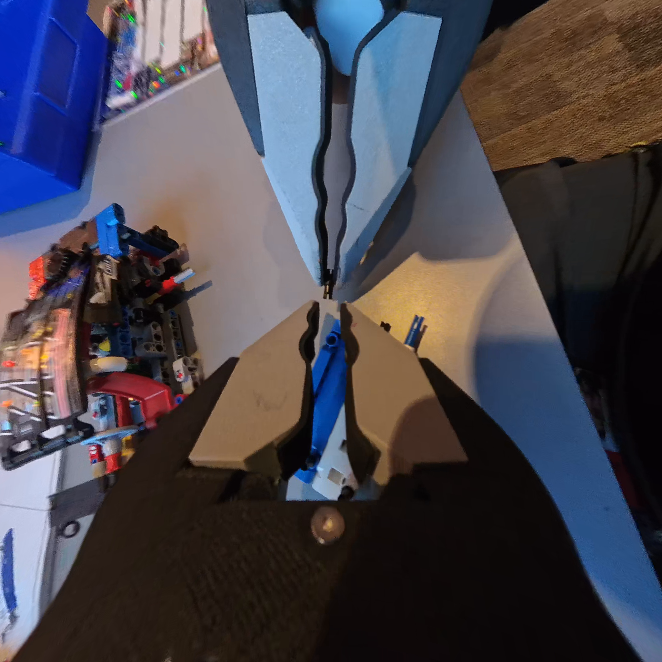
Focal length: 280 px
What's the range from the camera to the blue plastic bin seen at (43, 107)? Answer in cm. 23.9 cm
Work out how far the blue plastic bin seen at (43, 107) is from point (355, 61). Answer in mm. 310 mm
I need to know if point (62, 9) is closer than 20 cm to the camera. no
